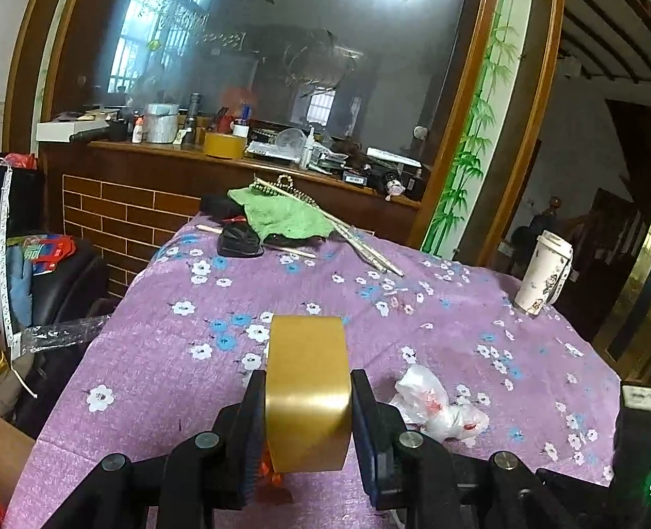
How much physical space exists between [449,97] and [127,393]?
95.1cm

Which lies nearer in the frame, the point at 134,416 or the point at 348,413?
the point at 348,413

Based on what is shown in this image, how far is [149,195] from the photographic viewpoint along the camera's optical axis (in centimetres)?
73.3

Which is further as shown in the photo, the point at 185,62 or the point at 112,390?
the point at 185,62

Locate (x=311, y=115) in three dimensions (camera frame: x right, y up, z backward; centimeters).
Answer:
(-3.7, 43.7, -85.3)

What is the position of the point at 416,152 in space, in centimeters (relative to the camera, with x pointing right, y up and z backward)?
(27.8, 34.7, -90.5)

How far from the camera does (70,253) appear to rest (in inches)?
25.52

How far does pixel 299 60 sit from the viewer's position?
78.3 centimetres

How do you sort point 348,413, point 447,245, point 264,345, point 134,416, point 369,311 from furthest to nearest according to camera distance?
1. point 447,245
2. point 369,311
3. point 264,345
4. point 134,416
5. point 348,413

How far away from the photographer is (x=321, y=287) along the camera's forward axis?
1.411 ft

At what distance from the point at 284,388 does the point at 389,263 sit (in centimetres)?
48.1

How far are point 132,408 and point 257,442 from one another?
0.16 meters

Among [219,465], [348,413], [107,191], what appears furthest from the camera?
[107,191]

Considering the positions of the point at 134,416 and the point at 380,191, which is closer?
the point at 134,416

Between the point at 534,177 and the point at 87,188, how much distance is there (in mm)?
5284

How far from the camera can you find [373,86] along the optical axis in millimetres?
826

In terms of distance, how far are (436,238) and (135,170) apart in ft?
3.13

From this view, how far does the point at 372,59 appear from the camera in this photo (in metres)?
0.79

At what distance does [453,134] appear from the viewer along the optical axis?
0.76 meters

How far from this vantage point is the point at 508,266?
126.94 inches

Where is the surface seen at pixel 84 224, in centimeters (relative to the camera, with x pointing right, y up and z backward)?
(-74.4, 14.8, -77.3)

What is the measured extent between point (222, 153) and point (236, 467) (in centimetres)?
74.5

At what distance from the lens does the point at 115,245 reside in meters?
0.79
